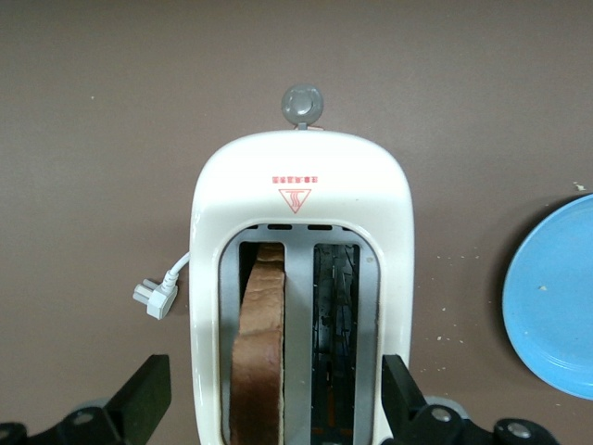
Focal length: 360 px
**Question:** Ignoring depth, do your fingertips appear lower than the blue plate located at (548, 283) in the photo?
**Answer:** Yes

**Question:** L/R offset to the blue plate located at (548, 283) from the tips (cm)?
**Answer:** Right by 24.8 centimetres

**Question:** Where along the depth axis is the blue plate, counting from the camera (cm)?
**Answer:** Around 34.0 centimetres

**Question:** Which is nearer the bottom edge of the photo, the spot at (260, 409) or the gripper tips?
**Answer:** The spot at (260, 409)

